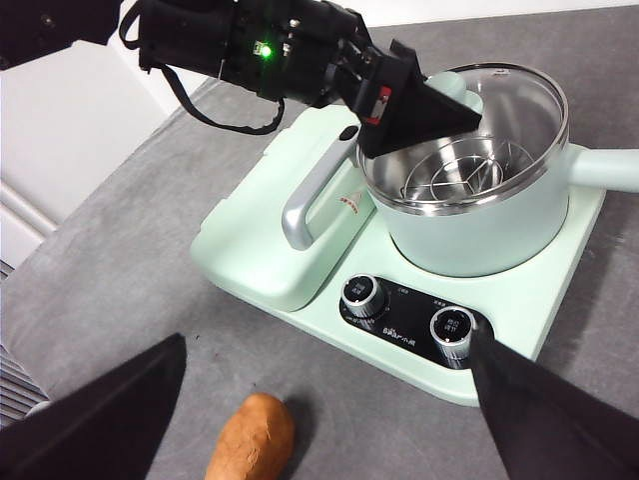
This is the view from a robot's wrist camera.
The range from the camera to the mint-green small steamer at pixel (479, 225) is 31.5 centimetres.
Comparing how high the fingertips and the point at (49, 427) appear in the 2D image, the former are higher.
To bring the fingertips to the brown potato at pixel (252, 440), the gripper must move 6.1 centimetres to the left, 20.9 centimetres down and 17.4 centimetres forward.
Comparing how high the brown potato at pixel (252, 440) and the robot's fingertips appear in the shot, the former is lower.
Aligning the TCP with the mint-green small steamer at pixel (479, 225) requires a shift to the right.
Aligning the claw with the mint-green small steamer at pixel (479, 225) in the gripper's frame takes 10.6 centimetres to the right and 3.4 centimetres down.
